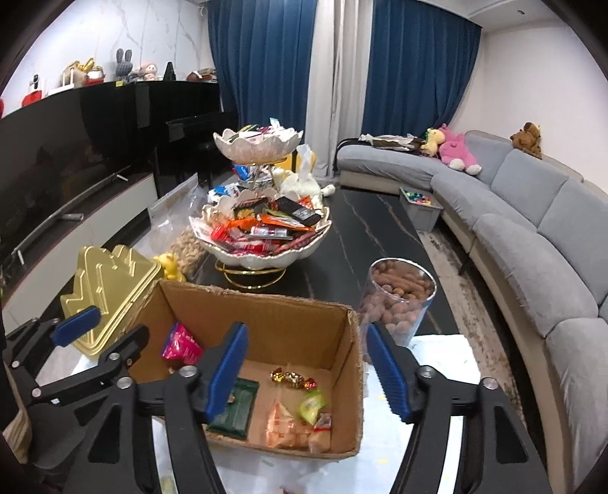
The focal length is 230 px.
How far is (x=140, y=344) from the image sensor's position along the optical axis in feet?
0.42

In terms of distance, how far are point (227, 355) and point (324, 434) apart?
0.682 feet

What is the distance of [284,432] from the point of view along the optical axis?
21.1 centimetres

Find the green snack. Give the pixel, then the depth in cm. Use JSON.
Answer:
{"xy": [312, 407], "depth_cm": 23.9}

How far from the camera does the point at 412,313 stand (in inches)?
10.66

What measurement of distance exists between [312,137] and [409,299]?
227.9 centimetres

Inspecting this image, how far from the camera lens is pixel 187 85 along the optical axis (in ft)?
4.71

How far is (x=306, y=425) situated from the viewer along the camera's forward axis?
0.733 feet

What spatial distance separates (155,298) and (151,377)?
0.330ft

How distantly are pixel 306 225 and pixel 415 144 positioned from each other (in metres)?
1.92

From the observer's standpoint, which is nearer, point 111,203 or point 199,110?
point 111,203

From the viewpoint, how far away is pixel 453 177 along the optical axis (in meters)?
1.37

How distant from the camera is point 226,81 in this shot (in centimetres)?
189.5

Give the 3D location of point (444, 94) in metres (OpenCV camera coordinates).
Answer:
(1.456, -1.782, 1.708)

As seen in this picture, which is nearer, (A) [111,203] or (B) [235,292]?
(B) [235,292]

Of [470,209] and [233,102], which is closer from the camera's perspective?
[470,209]

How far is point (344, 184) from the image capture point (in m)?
1.74

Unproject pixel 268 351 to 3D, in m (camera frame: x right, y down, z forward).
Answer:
(-0.052, 0.120, 0.294)
